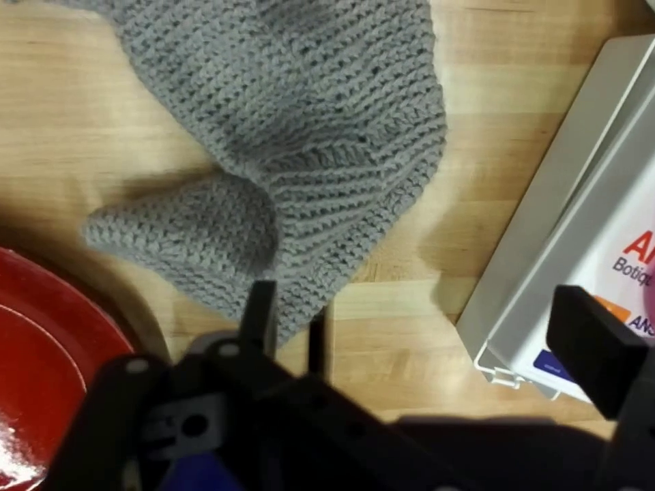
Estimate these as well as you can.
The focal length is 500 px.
Determine the distance from the point at (x=514, y=133) to the point at (x=497, y=24). Use inches. Reply in plain English.
Answer:
In the real scene, the point at (x=514, y=133) and the point at (x=497, y=24) are separated by 2.4 inches, point to point.
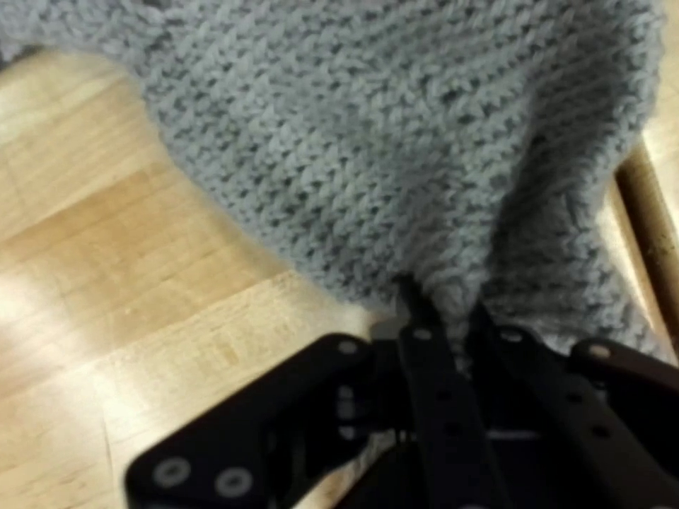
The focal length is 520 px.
Determine the distance from the point at (x=423, y=353) to the point at (x=232, y=259). Use inches. Reply in plain English.
Answer:
In the real scene, the point at (x=423, y=353) and the point at (x=232, y=259) are separated by 3.4 inches, point to point.
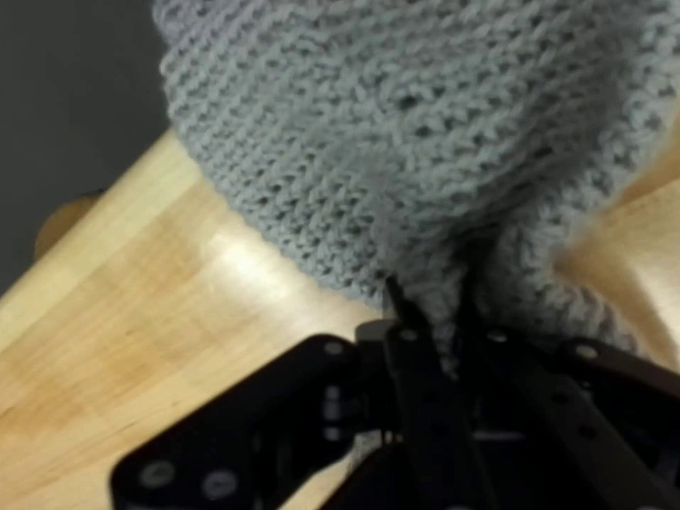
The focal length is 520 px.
Determine the distance from the point at (x=139, y=74) to the point at (x=331, y=192). Use inches. Reply in plain English.
Answer:
In the real scene, the point at (x=139, y=74) and the point at (x=331, y=192) are separated by 51.8 inches, point to point.
